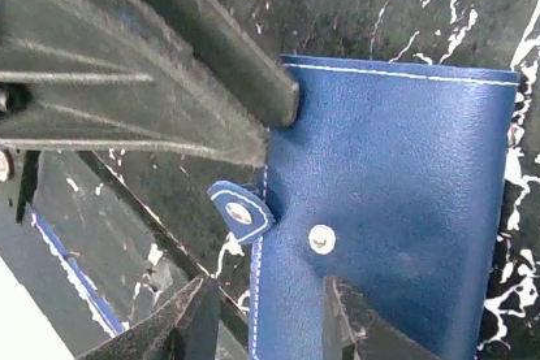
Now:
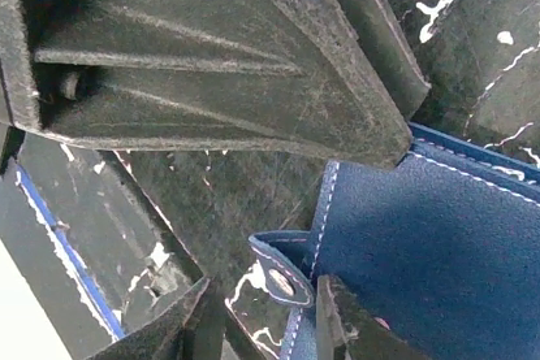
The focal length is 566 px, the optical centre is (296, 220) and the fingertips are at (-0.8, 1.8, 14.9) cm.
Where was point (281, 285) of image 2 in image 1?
[240, 216]
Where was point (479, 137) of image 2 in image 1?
[383, 56]
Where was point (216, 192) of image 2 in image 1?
[191, 176]
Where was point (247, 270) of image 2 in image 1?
[225, 240]
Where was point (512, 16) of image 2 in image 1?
out of view
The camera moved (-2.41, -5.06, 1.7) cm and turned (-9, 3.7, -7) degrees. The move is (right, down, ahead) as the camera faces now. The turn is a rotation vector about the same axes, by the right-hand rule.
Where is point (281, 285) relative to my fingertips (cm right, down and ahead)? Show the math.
Match in image 1: (240, 216)
Lens distortion: small
Corrected for the turn = (240, 216) rotated by (9, -3.7, 7) degrees = (208, 117)
Parallax in y = 117 - 285 = -168 px
Pixels from centre = 117 - 220 = -103 px
Depth = (focal length * move down - pixels from centre * move ahead) / parallax = (566 * (-5.06) - (-103) * 1.7) / (-168) = (-2863.96 - (-175.1)) / (-168) = -2688.86 / (-168) = 16.0 cm
Right of the camera = (x - centre x) * depth / focal length = (281 - 296) * 16.0 / 566 = -0.4 cm
Down from the camera = (y - centre y) * depth / focal length = (285 - 220) * 16.0 / 566 = 1.8 cm
Offset = (right, down, depth) - fingertips = (-0.4, 1.8, 16.0) - (-0.8, 1.8, 14.9) = (0.4, 0.0, 1.1) cm
If I closed now, would that point be between the fingertips? maybe
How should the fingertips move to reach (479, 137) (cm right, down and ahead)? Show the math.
Match in image 1: (383, 56)
Lens distortion: small
Corrected for the turn = (383, 56) rotated by (9, -3.7, 7) degrees = (376, -33)
Parallax in y = -33 - 137 = -170 px
Pixels from centre = -33 - 220 = -253 px
Depth = (focal length * move down - pixels from centre * move ahead) / parallax = (566 * (-5.06) - (-253) * 1.7) / (-170) = (-2863.96 - (-430.1)) / (-170) = -2433.86 / (-170) = 14.3 cm
Right of the camera = (x - centre x) * depth / focal length = (479 - 296) * 14.3 / 566 = 4.6 cm
Down from the camera = (y - centre y) * depth / focal length = (137 - 220) * 14.3 / 566 = -2.1 cm
Offset = (right, down, depth) - fingertips = (4.6, -2.1, 14.3) - (-0.8, 1.8, 14.9) = (5.4, -3.9, -0.6) cm
If I closed now, would that point be between the fingertips? no
